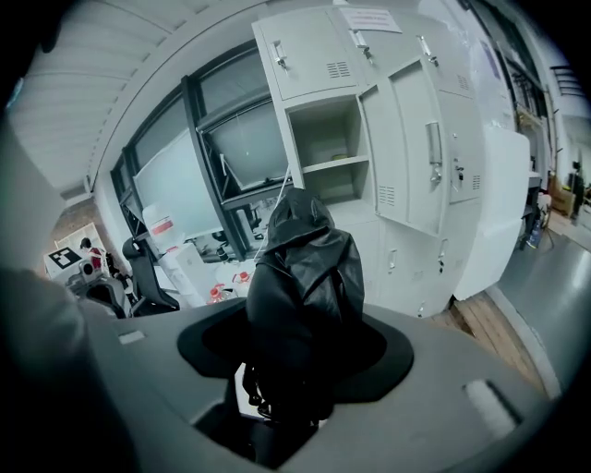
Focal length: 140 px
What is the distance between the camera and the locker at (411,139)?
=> approx. 9.6 in
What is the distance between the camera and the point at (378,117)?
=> approx. 11.9 in
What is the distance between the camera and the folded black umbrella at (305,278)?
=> approx. 3.3 in
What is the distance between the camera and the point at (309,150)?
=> approx. 29.9 in
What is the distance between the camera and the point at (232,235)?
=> approx. 56.9 in
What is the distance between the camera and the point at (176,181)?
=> approx. 53.6 in
